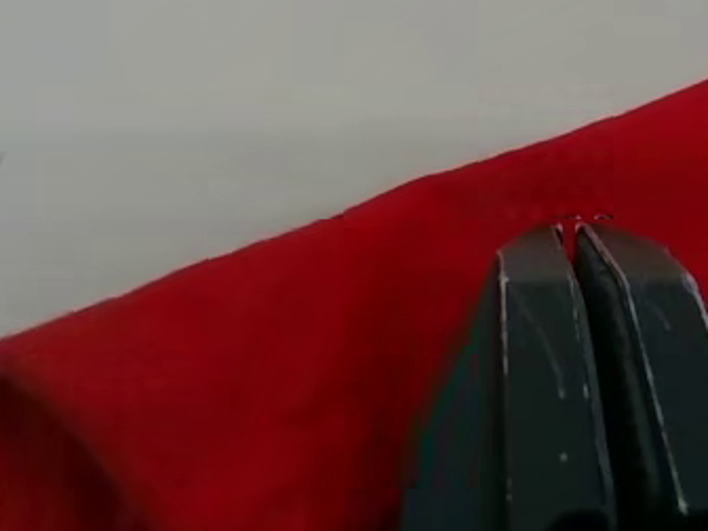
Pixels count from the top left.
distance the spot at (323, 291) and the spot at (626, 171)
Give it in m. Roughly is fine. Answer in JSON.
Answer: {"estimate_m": 0.04}
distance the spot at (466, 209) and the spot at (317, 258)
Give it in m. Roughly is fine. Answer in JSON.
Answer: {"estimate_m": 0.02}
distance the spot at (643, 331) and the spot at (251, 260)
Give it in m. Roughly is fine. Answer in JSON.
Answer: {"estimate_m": 0.04}
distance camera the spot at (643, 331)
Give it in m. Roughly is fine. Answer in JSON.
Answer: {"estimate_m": 0.07}
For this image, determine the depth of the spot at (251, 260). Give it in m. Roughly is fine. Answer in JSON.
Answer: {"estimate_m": 0.09}
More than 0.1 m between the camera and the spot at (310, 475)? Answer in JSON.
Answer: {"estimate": false}
